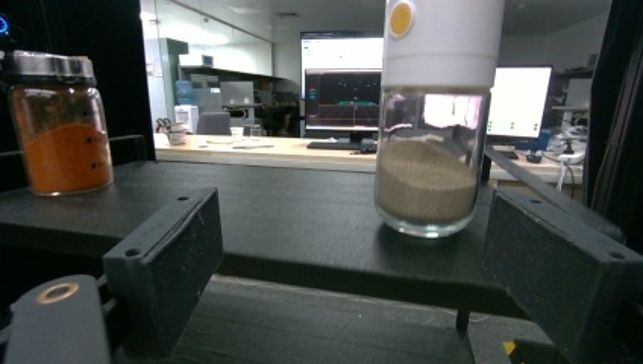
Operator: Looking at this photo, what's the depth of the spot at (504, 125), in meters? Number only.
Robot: 1.77
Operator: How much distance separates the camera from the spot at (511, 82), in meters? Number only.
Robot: 1.73
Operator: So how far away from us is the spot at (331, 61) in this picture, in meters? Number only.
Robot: 4.10
